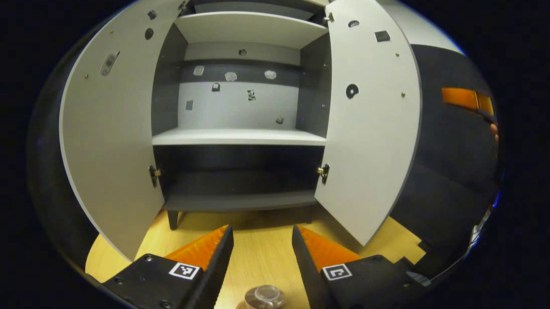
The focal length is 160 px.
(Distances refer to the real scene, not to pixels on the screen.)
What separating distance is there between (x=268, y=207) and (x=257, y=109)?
0.43 m

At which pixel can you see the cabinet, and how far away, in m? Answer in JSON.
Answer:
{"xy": [240, 138], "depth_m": 0.362}

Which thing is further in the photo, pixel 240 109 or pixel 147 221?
pixel 240 109

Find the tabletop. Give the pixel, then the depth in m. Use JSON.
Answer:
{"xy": [265, 248], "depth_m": 0.392}

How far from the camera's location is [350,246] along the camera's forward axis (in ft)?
1.30

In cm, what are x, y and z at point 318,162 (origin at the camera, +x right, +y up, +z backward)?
(13.1, -2.5, -47.2)

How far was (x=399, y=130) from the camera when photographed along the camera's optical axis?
20.7 cm

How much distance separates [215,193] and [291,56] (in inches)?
26.75

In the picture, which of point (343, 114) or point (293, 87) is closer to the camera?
point (343, 114)

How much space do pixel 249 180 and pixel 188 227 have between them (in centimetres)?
28.6

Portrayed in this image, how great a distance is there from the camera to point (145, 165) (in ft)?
0.91

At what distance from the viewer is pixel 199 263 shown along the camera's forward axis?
0.07 metres

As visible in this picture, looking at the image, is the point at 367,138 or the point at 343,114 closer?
the point at 367,138

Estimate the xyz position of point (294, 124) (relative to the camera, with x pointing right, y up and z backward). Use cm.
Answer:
(8.4, 14.5, -67.9)

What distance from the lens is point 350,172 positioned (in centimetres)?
33.0

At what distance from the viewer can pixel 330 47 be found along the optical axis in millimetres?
368

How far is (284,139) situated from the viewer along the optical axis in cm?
38.8

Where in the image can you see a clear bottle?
(265, 297)

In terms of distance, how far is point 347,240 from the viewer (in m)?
0.42

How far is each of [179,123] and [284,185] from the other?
19.59 inches
